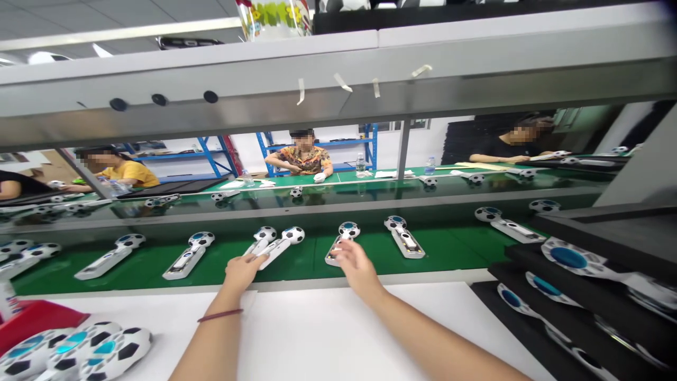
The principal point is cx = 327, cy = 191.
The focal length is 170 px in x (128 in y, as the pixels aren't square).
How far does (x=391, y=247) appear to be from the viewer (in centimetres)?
46.8

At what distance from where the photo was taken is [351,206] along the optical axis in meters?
0.894

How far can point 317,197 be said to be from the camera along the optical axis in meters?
1.710

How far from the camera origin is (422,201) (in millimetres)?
765

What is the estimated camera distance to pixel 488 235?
497mm

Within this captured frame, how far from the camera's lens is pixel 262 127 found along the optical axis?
5.499ft

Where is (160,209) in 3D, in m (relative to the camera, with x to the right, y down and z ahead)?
(-1.043, 0.147, 1.038)

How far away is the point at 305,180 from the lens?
4.393ft

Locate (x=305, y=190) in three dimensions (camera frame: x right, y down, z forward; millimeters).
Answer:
(-207, -6, 1584)

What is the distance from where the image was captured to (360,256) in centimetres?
30.8

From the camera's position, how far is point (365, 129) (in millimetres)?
3318
